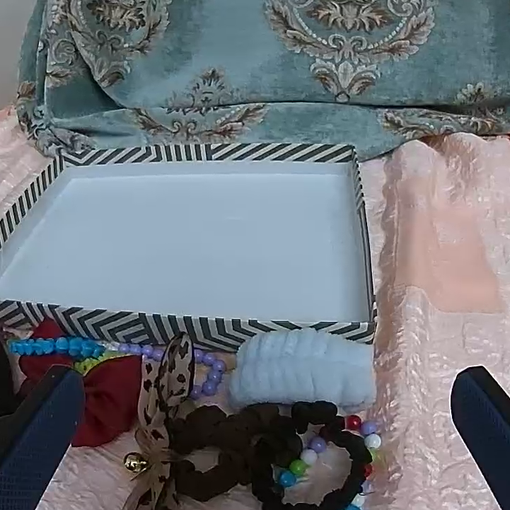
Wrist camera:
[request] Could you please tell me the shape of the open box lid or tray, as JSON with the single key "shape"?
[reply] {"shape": "rectangular"}
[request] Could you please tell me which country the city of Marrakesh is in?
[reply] Marrakesh is in Morocco.
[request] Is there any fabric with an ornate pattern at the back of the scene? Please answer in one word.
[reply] Yes
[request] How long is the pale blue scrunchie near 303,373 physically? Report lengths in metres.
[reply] 0.081
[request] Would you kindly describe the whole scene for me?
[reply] A shallow container sits on a pale pink, crinkled cover, with an assortment of hair accessories and beaded pieces gathered in front of it. A teal, patterned cloth lies behind it, and dark gripper tips show at the left and right edges.
